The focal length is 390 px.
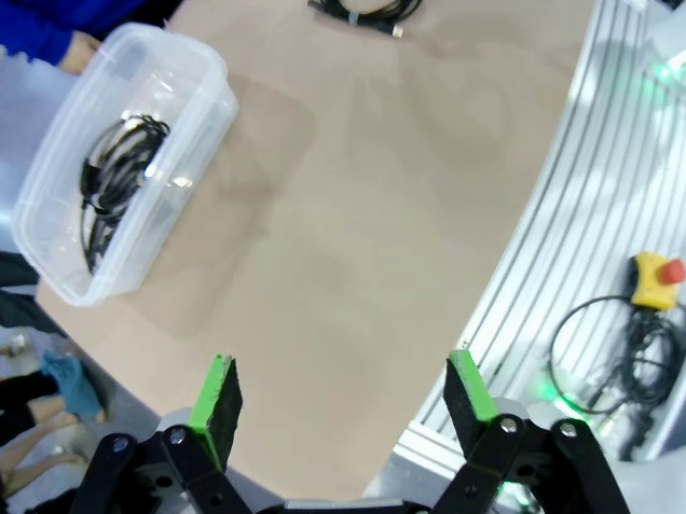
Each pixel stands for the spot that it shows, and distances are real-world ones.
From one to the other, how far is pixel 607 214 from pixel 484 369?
32.5cm

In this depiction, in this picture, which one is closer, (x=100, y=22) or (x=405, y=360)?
(x=405, y=360)

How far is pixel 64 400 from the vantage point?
130.1 centimetres

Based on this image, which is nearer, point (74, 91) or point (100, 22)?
point (74, 91)

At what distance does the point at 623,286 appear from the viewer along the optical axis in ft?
1.718

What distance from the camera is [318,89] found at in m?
0.464

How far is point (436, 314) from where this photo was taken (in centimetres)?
42.6

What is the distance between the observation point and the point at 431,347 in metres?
0.424

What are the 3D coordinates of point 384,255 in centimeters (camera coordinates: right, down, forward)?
(4.7, -0.1, 43.9)

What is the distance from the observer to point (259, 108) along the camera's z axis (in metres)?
0.474

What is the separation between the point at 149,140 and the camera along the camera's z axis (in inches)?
18.31

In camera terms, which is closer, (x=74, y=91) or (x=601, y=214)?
(x=74, y=91)

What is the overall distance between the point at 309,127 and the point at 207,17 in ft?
0.899

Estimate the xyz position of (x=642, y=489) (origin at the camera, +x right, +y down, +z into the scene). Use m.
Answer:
(0.272, 0.209, 0.229)

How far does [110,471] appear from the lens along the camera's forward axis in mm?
78

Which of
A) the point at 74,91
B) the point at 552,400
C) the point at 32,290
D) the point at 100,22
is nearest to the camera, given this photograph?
the point at 74,91

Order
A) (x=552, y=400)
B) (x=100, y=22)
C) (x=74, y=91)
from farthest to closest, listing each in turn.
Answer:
(x=100, y=22) > (x=552, y=400) > (x=74, y=91)

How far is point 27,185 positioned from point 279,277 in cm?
37.4

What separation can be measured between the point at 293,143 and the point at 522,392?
492 millimetres

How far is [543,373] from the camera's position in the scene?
1.749 feet

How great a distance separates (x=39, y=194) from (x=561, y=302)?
78.2 cm

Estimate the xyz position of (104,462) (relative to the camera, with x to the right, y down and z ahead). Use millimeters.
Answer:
(-64, 55, 80)

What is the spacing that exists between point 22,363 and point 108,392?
0.710m
